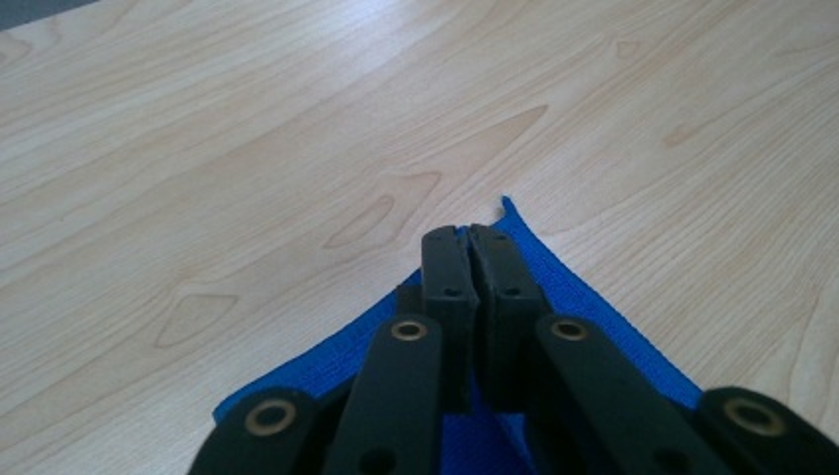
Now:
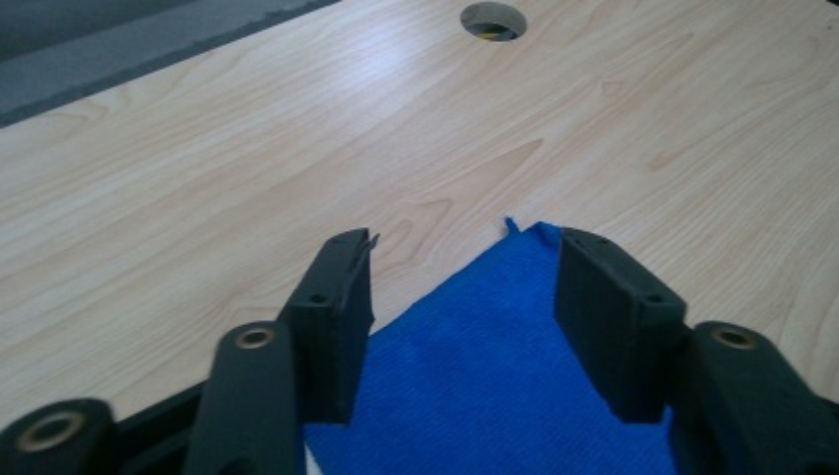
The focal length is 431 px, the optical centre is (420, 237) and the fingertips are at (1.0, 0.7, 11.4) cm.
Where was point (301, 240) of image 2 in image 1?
[263, 215]
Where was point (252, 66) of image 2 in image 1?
[212, 2]
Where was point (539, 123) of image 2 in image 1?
[544, 86]
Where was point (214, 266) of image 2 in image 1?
[158, 243]
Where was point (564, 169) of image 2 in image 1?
[571, 141]
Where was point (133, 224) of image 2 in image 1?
[60, 190]
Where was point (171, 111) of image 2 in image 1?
[111, 53]
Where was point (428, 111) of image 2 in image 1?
[417, 67]
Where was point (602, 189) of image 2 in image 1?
[613, 165]
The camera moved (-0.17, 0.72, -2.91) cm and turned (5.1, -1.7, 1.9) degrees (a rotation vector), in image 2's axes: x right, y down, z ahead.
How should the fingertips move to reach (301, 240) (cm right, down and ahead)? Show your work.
Match in image 1: (263, 215)
Lens distortion: small
With the camera's turn undone = (263, 215) rotated by (-5.1, 1.7, -1.9) degrees = (277, 258)
Parallax in x = 277 - 301 = -24 px
Pixels from centre = 277 - 420 = -143 px
Depth = (focal length × move right - pixels from centre × move ahead) / parallax = (431 × (-0.17) - (-143) × (-2.91)) / (-24) = (-73.27 - 416.13) / (-24) = -489.4 / (-24) = 20.4 cm
Right of the camera = (x - centre x) × depth / focal length = (301 - 420) × 20.4 / 431 = -5.6 cm
Down from the camera = (y - centre y) × depth / focal length = (240 - 237) × 20.4 / 431 = 0.1 cm
Offset = (right, down, depth) - fingertips = (-5.6, 0.1, 20.4) - (1.0, 0.7, 11.4) = (-6.6, -0.6, 9.0) cm
Between the fingers? no
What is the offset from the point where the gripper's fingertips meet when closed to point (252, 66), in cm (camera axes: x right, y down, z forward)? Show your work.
Match in image 1: (212, 2)
Lens distortion: small
With the camera's turn undone = (212, 2) rotated by (-5.1, 1.7, -1.9) degrees = (229, 59)
Parallax in x = 229 - 252 = -23 px
Pixels from centre = 229 - 420 = -191 px
Depth = (focal length × move right - pixels from centre × move ahead) / parallax = (431 × (-0.17) - (-191) × (-2.91)) / (-23) = (-73.27 - 555.81) / (-23) = -629.08 / (-23) = 27.4 cm
Right of the camera = (x - centre x) × depth / focal length = (252 - 420) × 27.4 / 431 = -10.7 cm
Down from the camera = (y - centre y) × depth / focal length = (66 - 237) × 27.4 / 431 = -10.9 cm
Offset = (right, down, depth) - fingertips = (-10.7, -10.9, 27.4) - (1.0, 0.7, 11.4) = (-11.7, -11.6, 16.0) cm
Between the fingers? no
